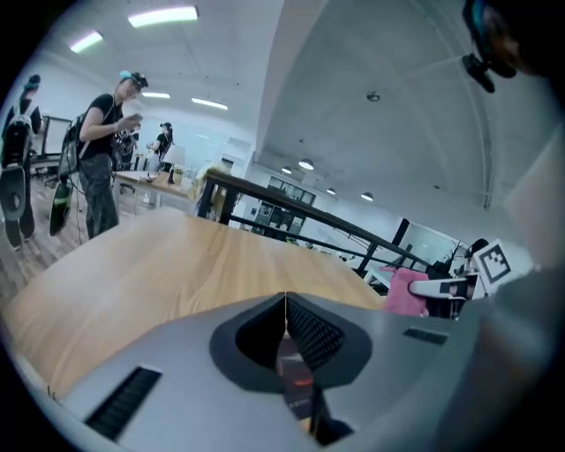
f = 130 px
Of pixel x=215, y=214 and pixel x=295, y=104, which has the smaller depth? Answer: Pixel x=215, y=214
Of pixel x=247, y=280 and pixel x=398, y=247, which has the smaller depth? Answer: Pixel x=247, y=280
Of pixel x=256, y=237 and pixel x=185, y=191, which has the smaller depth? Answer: Pixel x=256, y=237
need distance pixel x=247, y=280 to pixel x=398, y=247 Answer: 179.2 cm
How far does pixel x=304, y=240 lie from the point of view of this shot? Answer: 100.6 cm
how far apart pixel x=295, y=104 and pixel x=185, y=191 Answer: 365.7 cm
